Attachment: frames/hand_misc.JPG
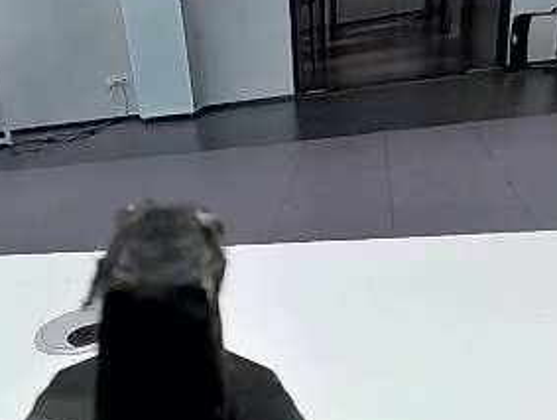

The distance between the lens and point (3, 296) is 36.6 centimeters.
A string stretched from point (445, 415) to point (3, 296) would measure 27.9 centimeters.
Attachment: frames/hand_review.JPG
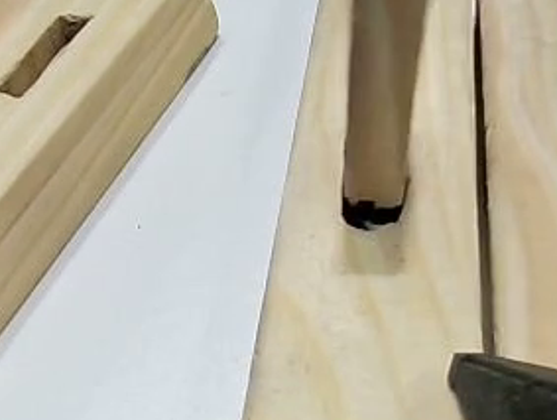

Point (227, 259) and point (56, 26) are 10.1 centimeters apart.
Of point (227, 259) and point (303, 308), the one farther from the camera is point (227, 259).
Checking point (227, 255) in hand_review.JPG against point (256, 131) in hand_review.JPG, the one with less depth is point (227, 255) in hand_review.JPG.
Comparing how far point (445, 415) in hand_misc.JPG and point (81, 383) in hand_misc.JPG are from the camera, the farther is point (445, 415) in hand_misc.JPG.
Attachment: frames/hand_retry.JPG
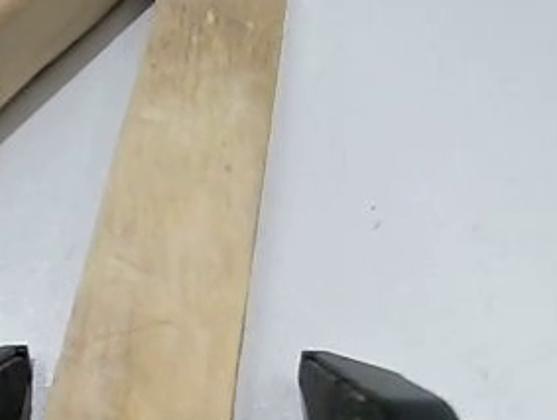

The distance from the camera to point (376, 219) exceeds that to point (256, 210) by 2.1 centimeters.
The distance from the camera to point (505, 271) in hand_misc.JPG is 33.6 centimeters.
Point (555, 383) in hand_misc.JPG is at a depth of 24.3 centimeters.
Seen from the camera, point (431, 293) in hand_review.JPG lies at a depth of 10.9 centimeters.
